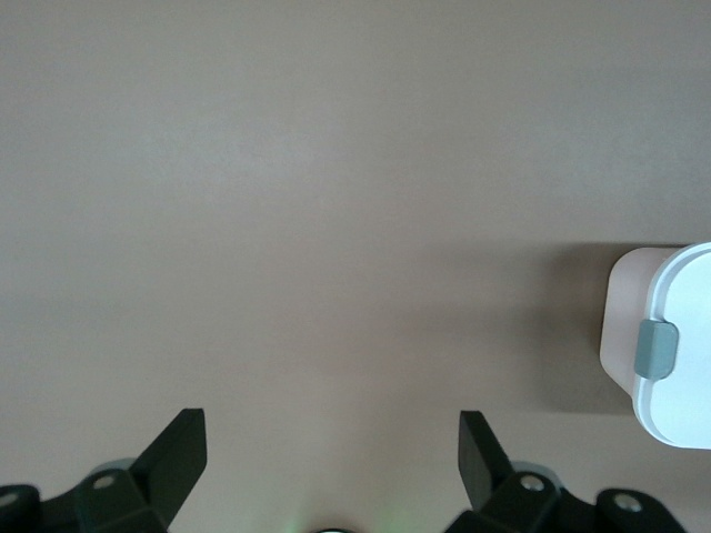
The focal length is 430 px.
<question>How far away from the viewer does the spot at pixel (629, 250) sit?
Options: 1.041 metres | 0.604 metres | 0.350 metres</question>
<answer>0.604 metres</answer>
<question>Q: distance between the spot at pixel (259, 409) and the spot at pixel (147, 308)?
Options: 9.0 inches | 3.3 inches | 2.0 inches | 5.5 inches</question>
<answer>9.0 inches</answer>
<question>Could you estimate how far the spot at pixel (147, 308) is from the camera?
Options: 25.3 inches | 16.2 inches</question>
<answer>25.3 inches</answer>
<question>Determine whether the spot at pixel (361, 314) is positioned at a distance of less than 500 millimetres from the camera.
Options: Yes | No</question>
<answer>No</answer>
